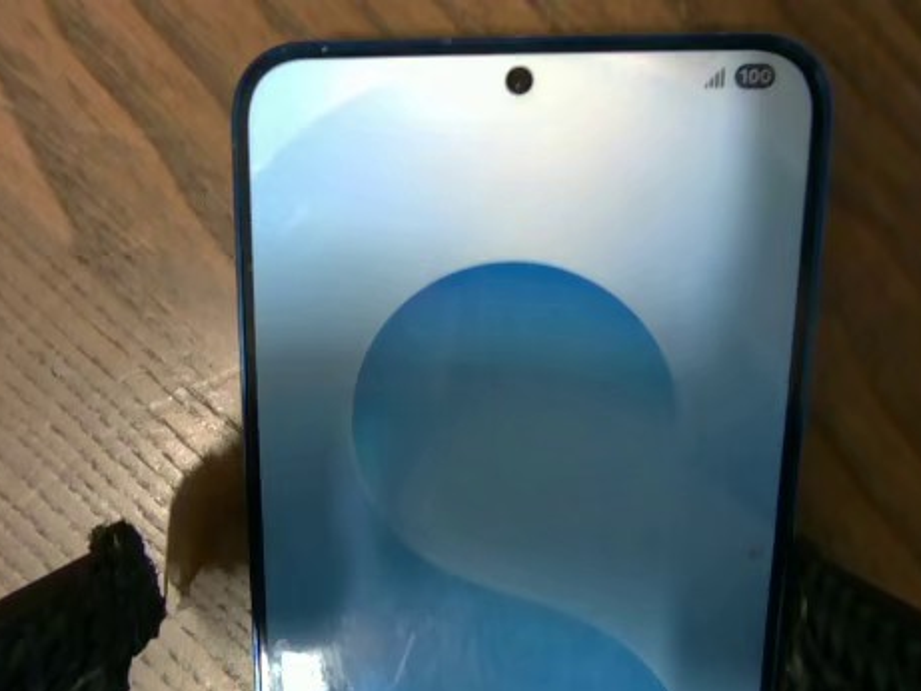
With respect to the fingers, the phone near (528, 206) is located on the right.
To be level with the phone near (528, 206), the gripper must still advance 17 mm.
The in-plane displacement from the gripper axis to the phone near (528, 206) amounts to 10 mm to the right and 52 mm up.
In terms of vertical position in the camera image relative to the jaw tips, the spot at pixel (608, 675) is further down.
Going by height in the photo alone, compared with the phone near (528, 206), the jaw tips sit lower.
